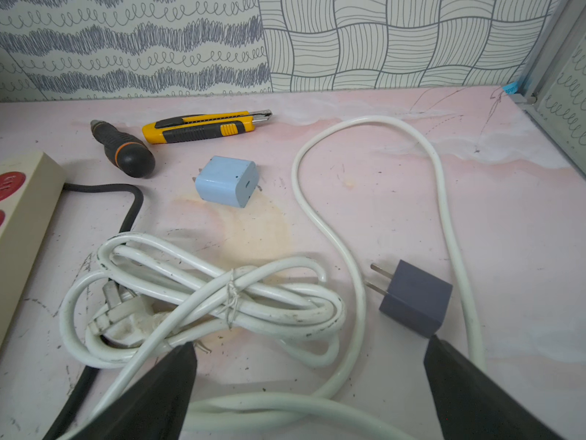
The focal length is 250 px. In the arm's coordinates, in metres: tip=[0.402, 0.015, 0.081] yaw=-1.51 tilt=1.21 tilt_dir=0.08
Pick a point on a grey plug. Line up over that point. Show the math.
Grey plug: at (415, 297)
Spot straight below the gripper: (313, 390)
Error right in the picture: about 0.063 m
Error up in the picture: about 0.040 m
Picture right, in the arm's axes = (cos(yaw), sin(yaw)) = (cos(-1.51), sin(-1.51)) = (0.061, -0.998)
Picture up, in the arm's axes = (-sin(yaw), cos(yaw)) = (0.998, 0.061)
Move = error right * picture right + error up * picture up = 0.063 * (0.061, -0.998) + 0.040 * (0.998, 0.061) = (0.044, -0.060) m
New position = tip + move = (0.402, 0.015) + (0.044, -0.060) = (0.446, -0.045) m
Length of the move = sqrt(0.044^2 + (-0.060)^2) = 0.074 m
Lined up already (within 0.02 m)? 0.074 >= 0.02, so no
